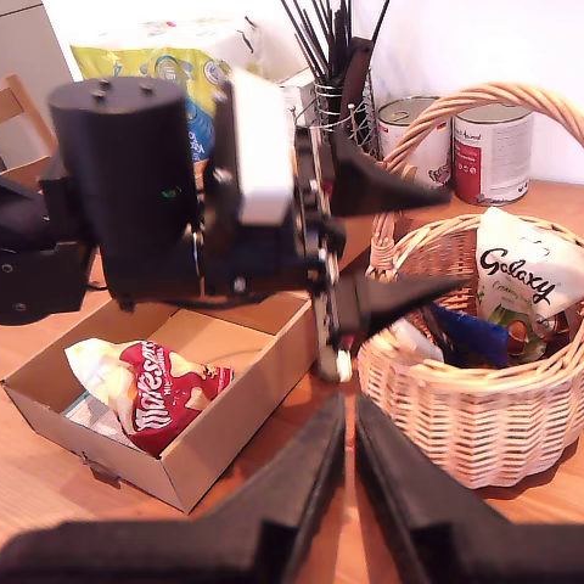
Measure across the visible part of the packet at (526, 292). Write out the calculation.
Real size ≈ 9.2 cm
Edge pixels: (477, 265), (572, 318)
Size in pixels = √((572 - 477)² + (318 - 265)²) = 109 px
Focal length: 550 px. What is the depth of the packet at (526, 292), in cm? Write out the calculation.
Distance from the camera = focal length · real size / size in pixels = 550 · 9.2 / 109 = 46.4 cm
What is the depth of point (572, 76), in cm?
70.2
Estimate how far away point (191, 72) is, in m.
0.830
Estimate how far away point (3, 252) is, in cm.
26.7
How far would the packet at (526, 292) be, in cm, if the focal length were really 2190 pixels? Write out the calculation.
Distance from the camera = focal length · real size / size in pixels = 2190 · 9.2 / 109 = 184.8 cm
